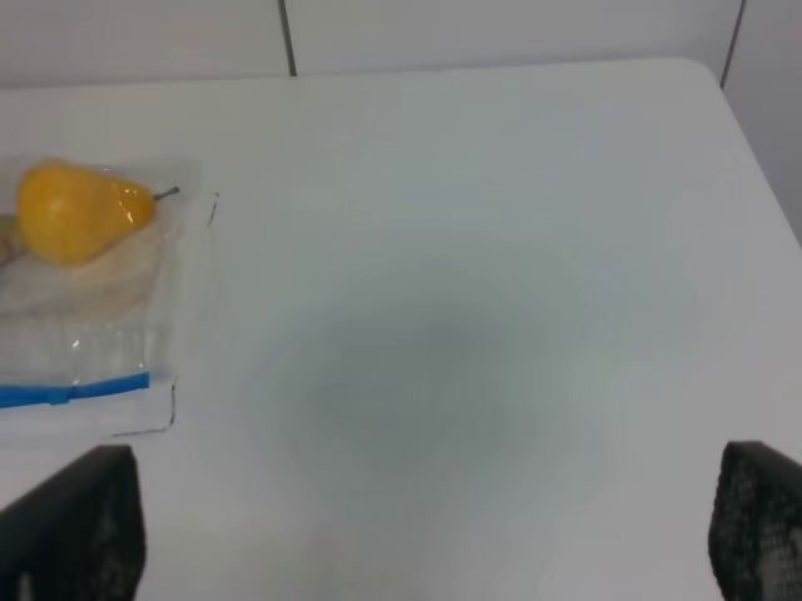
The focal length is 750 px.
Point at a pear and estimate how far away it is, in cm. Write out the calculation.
Position in the image: (75, 213)
Edge pixels: (79, 264), (102, 172)
Apparent span = √((102 − 79)² + (264 − 172)²) = 95 px
True span ≈ 6.7 cm
Distance from the camera = focal length × true span ÷ apparent span = 750 × 6.7 ÷ 95 = 52.9 cm
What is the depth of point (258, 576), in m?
0.39
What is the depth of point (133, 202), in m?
0.55
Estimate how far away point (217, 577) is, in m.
0.39
